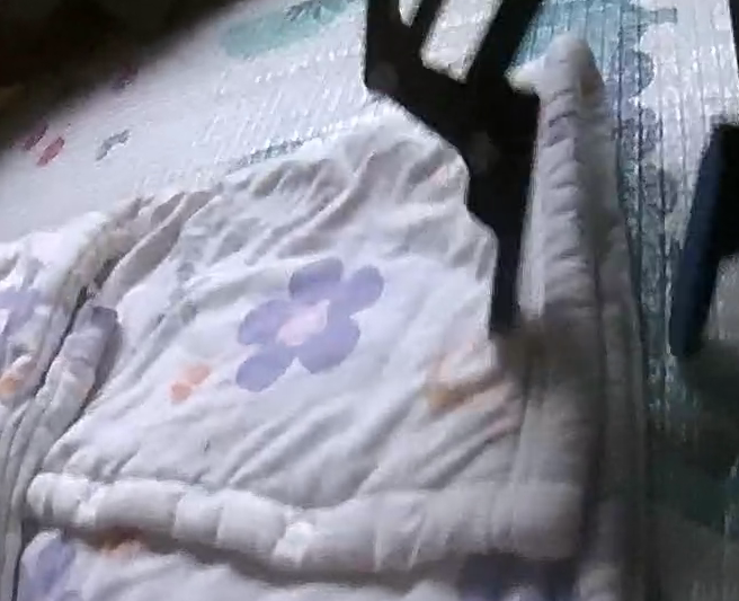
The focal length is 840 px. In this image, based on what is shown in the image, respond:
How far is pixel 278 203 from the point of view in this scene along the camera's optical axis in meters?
0.310

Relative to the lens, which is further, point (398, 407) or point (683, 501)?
point (398, 407)

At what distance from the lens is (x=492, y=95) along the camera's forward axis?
176 mm

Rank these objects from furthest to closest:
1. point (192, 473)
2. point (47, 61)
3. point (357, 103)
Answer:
point (47, 61), point (357, 103), point (192, 473)

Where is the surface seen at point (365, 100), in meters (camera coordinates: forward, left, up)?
(0.356, 0.003, 0.086)

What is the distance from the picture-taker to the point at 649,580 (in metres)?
0.168

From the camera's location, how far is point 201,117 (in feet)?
1.392

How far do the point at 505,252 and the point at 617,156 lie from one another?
3.56 inches

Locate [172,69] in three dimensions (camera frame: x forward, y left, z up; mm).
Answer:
(489, 121, 141)

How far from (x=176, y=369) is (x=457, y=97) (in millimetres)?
143

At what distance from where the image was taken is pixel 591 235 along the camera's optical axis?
23.1 cm

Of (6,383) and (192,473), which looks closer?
(192,473)

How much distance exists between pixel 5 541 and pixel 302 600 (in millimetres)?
126

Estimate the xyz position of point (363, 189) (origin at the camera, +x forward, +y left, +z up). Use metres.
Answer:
(0.289, 0.003, 0.038)

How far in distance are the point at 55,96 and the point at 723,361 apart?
51.6 cm

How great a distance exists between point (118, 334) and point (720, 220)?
21.8cm

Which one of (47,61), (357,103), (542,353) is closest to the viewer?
(542,353)

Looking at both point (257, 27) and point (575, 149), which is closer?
point (575, 149)

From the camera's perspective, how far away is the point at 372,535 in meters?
0.194

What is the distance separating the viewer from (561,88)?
10.90 inches

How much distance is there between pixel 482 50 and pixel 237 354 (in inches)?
5.16

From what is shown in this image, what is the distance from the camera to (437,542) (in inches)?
7.23

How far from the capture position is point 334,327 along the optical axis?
252mm
